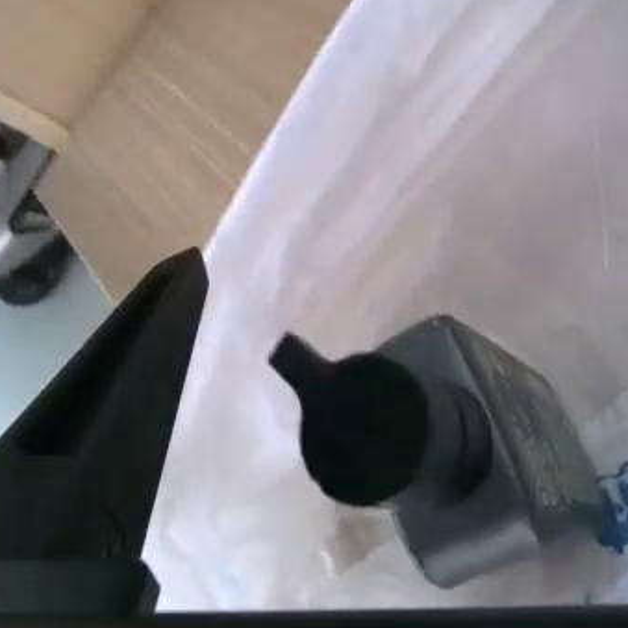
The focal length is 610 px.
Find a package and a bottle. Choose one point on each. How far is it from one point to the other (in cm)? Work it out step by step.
Package: at (556, 119), depth ~ 22.9 cm
Bottle: at (438, 434), depth ~ 11.6 cm
Offset in the image plane ~ 10.7 cm
Depth offset = 22.9 - 11.6 = 11.3 cm
Straight-line distance = sqrt(offset in the image plane**2 + depth offset**2) = sqrt(10.7**2 + 11.3**2) = 15.6 cm
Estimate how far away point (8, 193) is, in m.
1.481
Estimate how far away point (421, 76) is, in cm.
18.6
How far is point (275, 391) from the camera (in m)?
0.200
